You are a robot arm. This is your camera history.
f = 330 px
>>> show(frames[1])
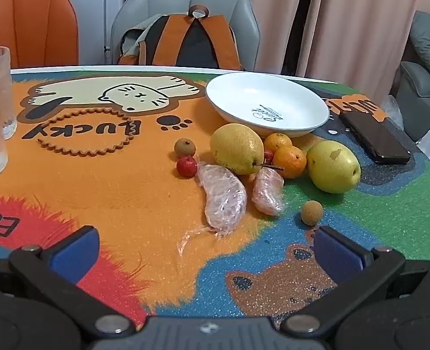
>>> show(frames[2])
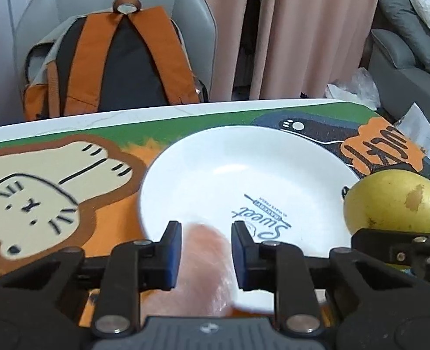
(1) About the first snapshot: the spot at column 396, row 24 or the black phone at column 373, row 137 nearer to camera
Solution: the black phone at column 373, row 137
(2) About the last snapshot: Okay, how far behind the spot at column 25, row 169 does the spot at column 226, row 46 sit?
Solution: about 1230 millimetres
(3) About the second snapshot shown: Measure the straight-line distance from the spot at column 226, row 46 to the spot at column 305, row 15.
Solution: about 466 millimetres
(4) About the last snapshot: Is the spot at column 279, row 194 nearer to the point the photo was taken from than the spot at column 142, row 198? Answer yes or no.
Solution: no
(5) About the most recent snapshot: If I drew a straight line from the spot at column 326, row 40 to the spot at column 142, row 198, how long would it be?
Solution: about 1790 millimetres
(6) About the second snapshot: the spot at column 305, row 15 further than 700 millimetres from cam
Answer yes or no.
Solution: yes
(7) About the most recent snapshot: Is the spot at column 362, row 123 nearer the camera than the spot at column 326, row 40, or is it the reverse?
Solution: the spot at column 362, row 123
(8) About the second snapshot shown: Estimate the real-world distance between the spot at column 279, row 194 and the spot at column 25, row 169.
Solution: about 277 millimetres
